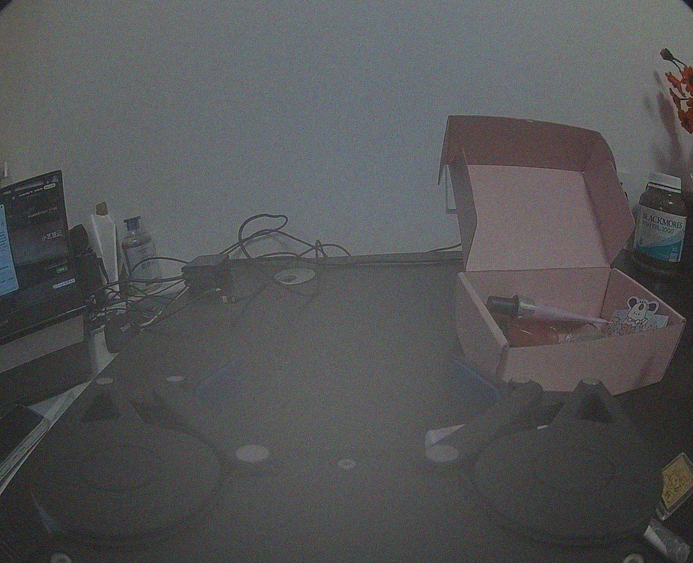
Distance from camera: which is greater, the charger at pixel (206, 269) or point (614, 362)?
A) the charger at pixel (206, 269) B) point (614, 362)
A

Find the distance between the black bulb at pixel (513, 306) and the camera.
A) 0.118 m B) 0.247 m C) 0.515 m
B

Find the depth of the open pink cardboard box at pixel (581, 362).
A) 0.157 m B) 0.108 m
A

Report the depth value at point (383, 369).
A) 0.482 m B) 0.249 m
B

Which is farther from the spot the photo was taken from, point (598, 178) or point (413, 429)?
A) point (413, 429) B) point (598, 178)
B

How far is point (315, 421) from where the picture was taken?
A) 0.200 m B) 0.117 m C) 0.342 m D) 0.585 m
A

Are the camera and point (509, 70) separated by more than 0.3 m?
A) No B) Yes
B

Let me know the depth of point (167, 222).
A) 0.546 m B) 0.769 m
A

